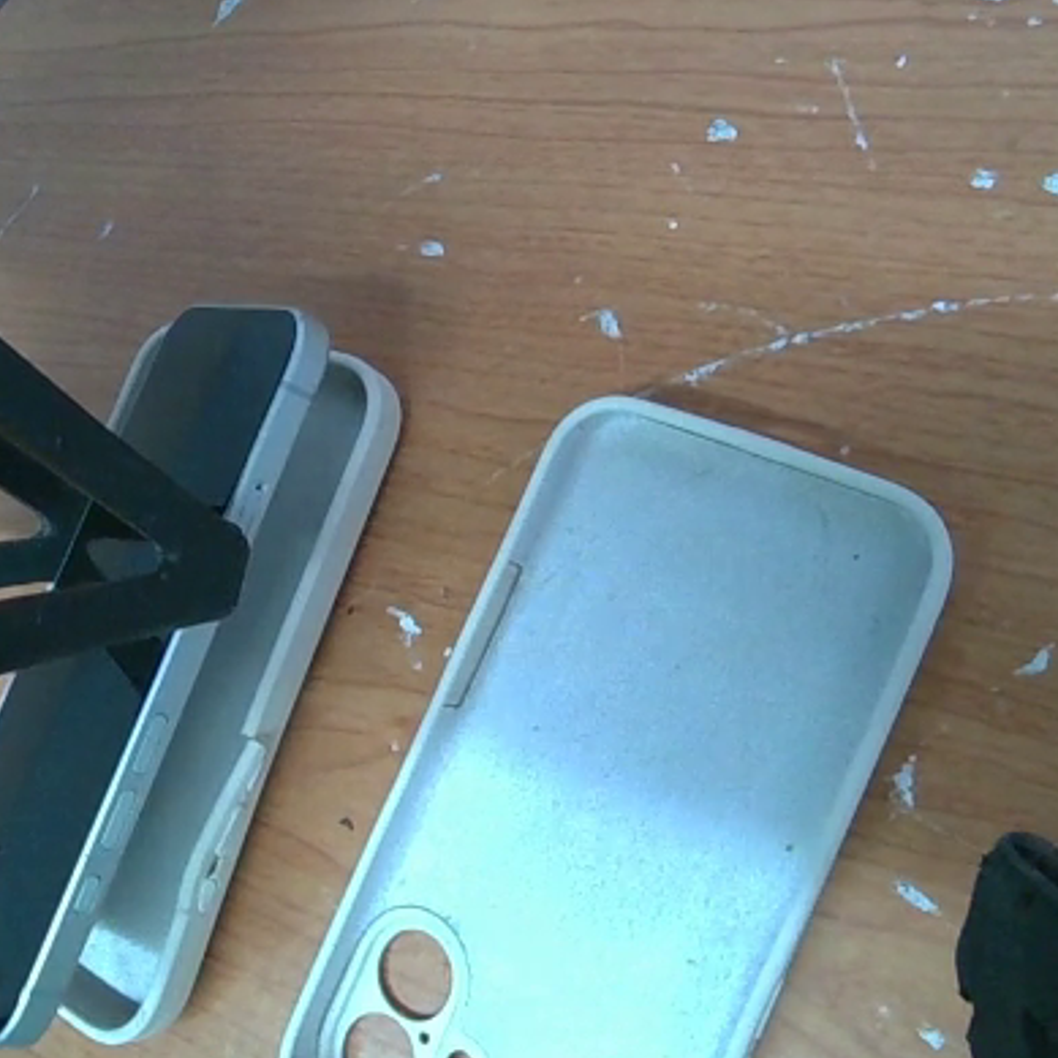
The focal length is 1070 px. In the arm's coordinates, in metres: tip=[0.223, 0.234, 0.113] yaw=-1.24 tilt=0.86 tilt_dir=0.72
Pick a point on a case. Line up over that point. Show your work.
Case: pixel (667, 703)
Spot straight below the gripper: (724, 840)
Error right in the image ≈ -0.009 m
Error up in the image ≈ 0.024 m
Image right, in the arm's axes = (cos(yaw), sin(yaw)) = (cos(-1.24), sin(-1.24)) = (0.325, -0.946)
Image up, in the arm's axes = (-sin(yaw), cos(yaw)) = (0.946, 0.325)
Move = error right × image right + error up × image up = -0.009 × (0.325, -0.946) + 0.024 × (0.946, 0.325) = (0.020, 0.016) m
Target = tip + move = (0.223, 0.234) + (0.020, 0.016) = (0.243, 0.250) m
Distance to move = √(0.020² + 0.016²) = 0.026 m
Lined up already (within 0.02 m)? 0.026 ≥ 0.02, so no
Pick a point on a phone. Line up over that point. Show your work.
Phone: pixel (221, 390)
Spot straight below the gripper: (724, 840)
Error right in the image ≈ -0.087 m
Error up in the image ≈ 0.087 m
Image right, in the arm's axes = (cos(yaw), sin(yaw)) = (cos(-1.24), sin(-1.24)) = (0.325, -0.946)
Image up, in the arm's axes = (-sin(yaw), cos(yaw)) = (0.946, 0.325)
Move = error right × image right + error up × image up = -0.087 × (0.325, -0.946) + 0.087 × (0.946, 0.325) = (0.054, 0.111) m
Target = tip + move = (0.223, 0.234) + (0.054, 0.111) = (0.277, 0.345) m
Distance to move = √(0.054² + 0.111²) = 0.123 m
Lined up already (within 0.02 m)? 0.123 ≥ 0.02, so no
